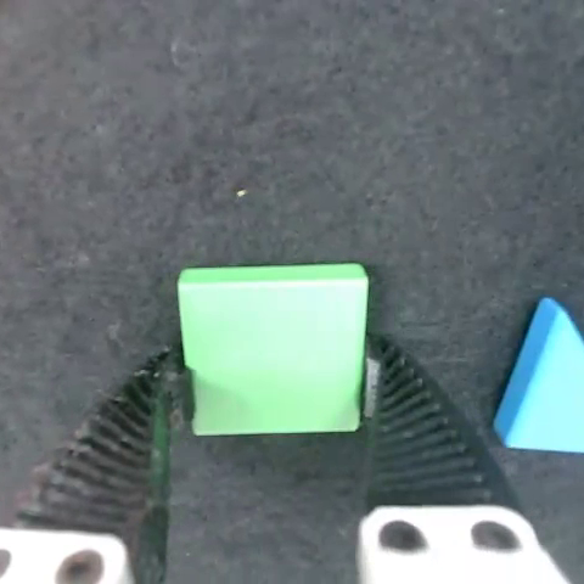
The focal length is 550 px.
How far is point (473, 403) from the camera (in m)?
0.13
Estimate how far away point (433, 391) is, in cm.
10.4
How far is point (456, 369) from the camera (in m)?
0.13
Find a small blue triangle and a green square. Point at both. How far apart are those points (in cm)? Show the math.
Small blue triangle: at (563, 389), depth ≈ 12.1 cm
Green square: at (271, 323), depth ≈ 10.5 cm
Difference across the image ≈ 6.6 cm
Depth difference = 12.1 − 10.5 = 1.6 cm
Straight-line distance = √(difference across the image² + depth difference²) = √(6.6² + 1.6²) = 6.8 cm
